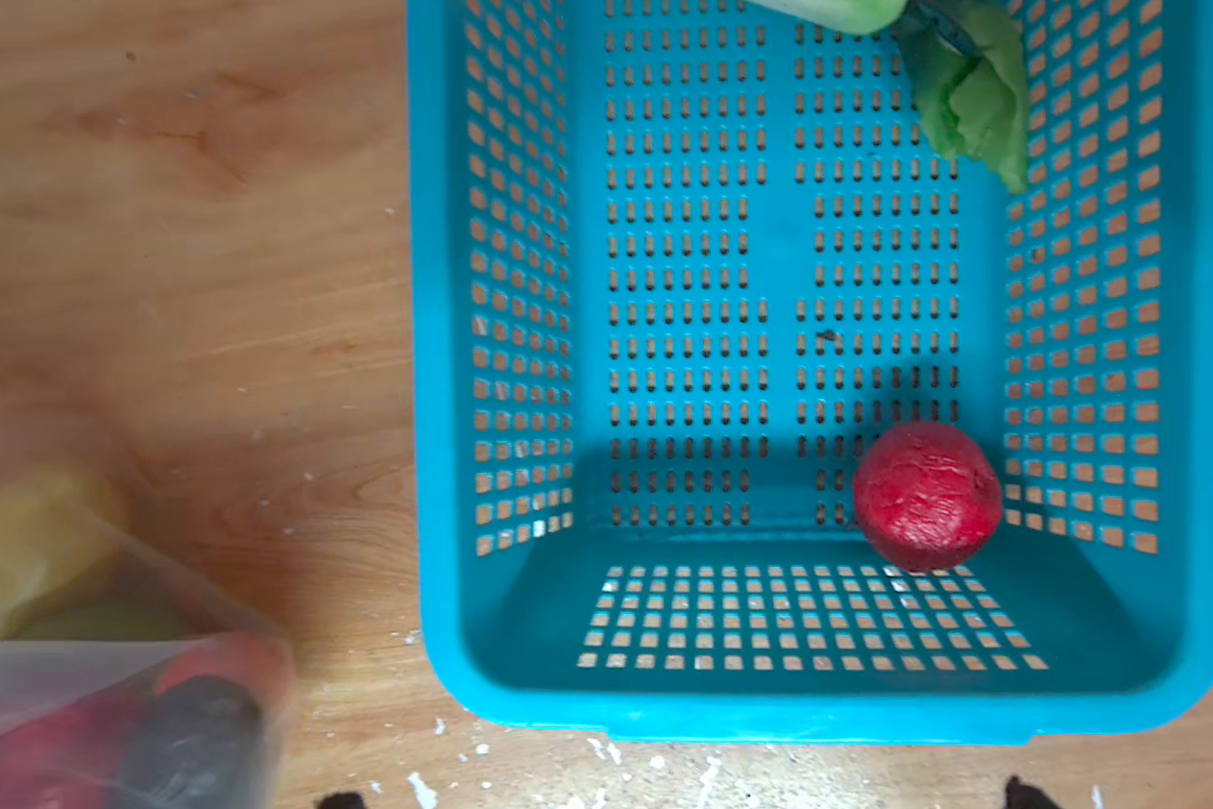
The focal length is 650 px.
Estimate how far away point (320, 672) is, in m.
0.33
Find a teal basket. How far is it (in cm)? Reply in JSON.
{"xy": [713, 273], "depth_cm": 31.3}
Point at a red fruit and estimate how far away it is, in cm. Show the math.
Pixel: (931, 509)
Edge pixels: (875, 548), (977, 446)
Apparent size = √((977 - 875)² + (548 - 446)²) = 144 px
True size ≈ 5.7 cm
Distance from the camera = focal length × true size / apparent size = 650 × 5.7 / 144 = 25.7 cm
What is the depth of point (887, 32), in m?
0.31
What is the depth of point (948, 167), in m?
0.31
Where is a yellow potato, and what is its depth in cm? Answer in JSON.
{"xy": [21, 553], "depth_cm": 28.7}
